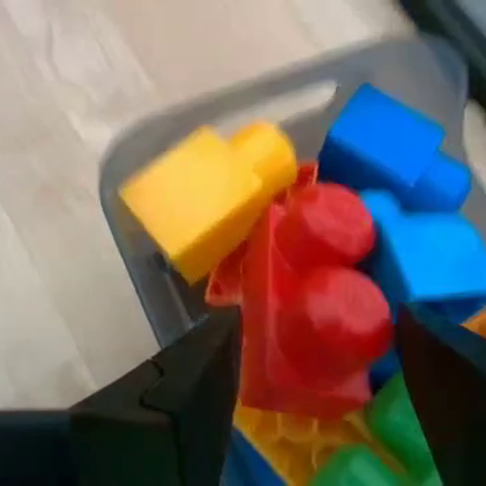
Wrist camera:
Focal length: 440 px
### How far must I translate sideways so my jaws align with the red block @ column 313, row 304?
Looks like 0.1 cm to the left.

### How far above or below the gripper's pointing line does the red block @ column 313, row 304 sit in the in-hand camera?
Approximately 0.3 cm up.

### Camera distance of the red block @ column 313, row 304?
It's 11.1 cm away.

